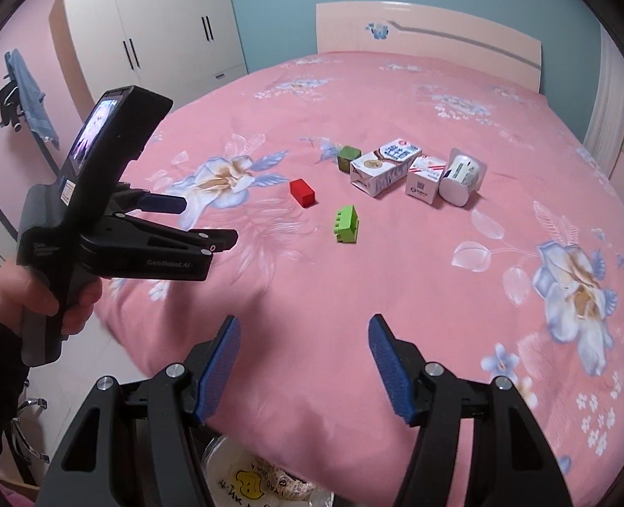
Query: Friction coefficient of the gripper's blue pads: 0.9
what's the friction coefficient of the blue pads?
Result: 0.9
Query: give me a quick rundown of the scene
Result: It's a bedroom with a bed covered in a pink floral spread, and a few small blocks, boxes and a white container lying on it. An open gripper with blue pads is at the bottom, and a hand on the left holds a black handheld gripper device with a screen. White cabinets and a blue-green wall are in the background.
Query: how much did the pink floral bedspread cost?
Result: Can't tell from the photo.
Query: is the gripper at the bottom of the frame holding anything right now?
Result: No, its jaws are open and empty.
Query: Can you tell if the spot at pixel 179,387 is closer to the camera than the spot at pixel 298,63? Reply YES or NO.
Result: YES
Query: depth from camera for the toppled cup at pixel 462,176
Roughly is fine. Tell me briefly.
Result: Its depth is about 29 cm.
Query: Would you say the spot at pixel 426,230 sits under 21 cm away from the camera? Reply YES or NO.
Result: NO
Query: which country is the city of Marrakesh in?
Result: Marrakesh is in Morocco.
